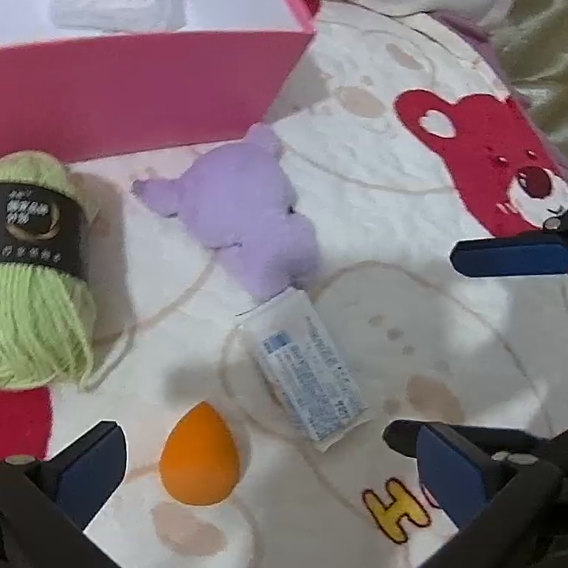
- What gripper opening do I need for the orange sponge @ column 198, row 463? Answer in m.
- It measures about 0.043 meters.
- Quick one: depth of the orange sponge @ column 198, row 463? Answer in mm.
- I'd say 259 millimeters.
